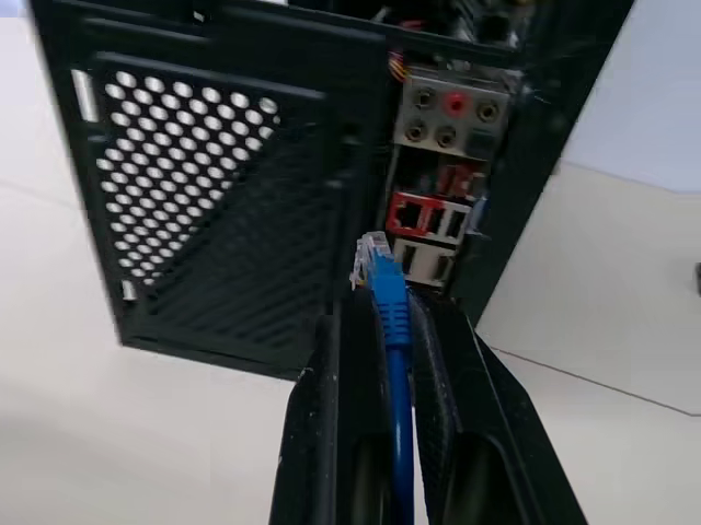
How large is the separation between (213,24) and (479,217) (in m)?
0.124

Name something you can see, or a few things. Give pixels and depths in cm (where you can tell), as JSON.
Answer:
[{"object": "blue ethernet cable", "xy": [385, 294]}, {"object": "port", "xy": [408, 216], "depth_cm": 18.4}]

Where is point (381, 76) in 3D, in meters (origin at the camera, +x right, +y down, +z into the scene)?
(0.013, -0.065, 0.150)

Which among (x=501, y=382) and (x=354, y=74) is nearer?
(x=501, y=382)

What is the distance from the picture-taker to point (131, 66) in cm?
15.6

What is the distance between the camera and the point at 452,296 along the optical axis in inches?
8.21

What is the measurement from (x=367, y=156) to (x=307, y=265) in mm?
61

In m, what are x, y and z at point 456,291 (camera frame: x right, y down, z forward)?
(0.053, 0.014, 0.206)

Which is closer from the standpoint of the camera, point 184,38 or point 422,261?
point 184,38

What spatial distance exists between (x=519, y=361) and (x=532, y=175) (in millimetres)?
164

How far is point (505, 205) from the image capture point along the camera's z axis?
0.175m

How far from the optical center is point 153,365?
0.251 m

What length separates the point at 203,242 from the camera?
0.205 meters

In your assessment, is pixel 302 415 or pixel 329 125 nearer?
pixel 302 415

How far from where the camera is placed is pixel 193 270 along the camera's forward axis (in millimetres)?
216

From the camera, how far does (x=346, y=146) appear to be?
0.167 m

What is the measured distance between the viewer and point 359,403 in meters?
0.061

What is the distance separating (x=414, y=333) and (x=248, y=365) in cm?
19.4
